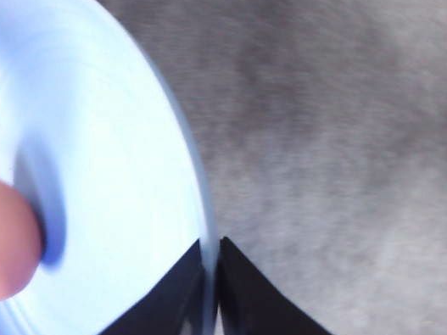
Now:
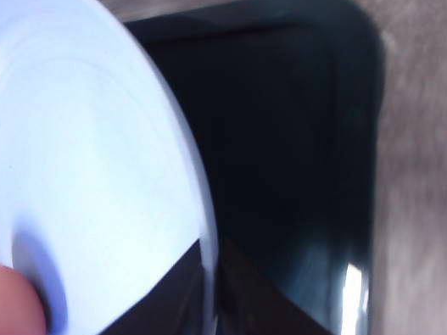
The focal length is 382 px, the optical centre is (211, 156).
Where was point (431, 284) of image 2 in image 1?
out of view
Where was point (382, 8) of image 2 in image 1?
out of view
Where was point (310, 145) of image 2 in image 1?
out of view
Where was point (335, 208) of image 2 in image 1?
out of view
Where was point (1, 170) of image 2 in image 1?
out of view
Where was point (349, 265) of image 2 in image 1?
out of view
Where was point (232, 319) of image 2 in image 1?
on the gripper
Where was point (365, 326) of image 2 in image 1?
out of view
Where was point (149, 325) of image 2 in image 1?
on the gripper
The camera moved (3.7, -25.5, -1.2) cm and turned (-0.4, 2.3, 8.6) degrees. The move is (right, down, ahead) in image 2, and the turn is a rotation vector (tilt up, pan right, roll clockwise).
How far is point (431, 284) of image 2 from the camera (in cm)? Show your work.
In image 1: out of view, so can't triangulate
Estimated depth: about 11.4 cm
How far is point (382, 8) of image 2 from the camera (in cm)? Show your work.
In image 1: out of view, so can't triangulate
Estimated depth: about 11.1 cm
